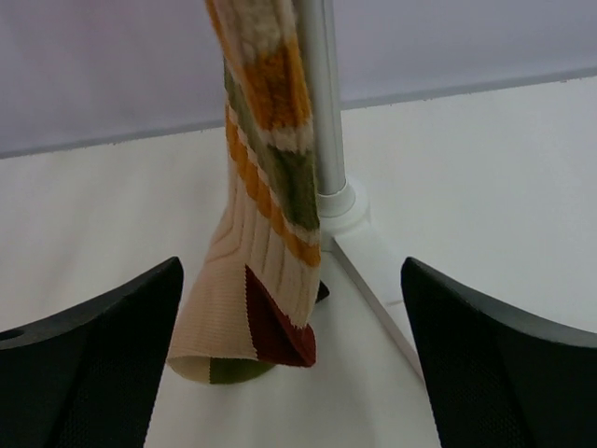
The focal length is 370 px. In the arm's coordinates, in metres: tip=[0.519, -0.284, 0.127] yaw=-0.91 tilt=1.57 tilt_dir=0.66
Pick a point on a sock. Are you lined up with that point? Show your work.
Sock: at (243, 319)
Going straight down, the gripper lands at: (291, 270)
Error right in the image ≈ -0.026 m
Error up in the image ≈ -0.008 m
Image right, in the arm's axes = (cos(yaw), sin(yaw)) = (cos(-0.91), sin(-0.91)) = (0.614, -0.790)
Image up, in the arm's axes = (-sin(yaw), cos(yaw)) = (0.790, 0.614)
Move = error right · image right + error up · image up = -0.026 · (0.614, -0.790) + (-0.008) · (0.790, 0.614) = (-0.022, 0.016) m
Target = tip + move = (0.519, -0.284) + (-0.022, 0.016) = (0.497, -0.268) m
Length of the move = √((-0.022)² + 0.016²) = 0.027 m
Lined up (within 0.02 m)? 0.027 ≥ 0.02, so no
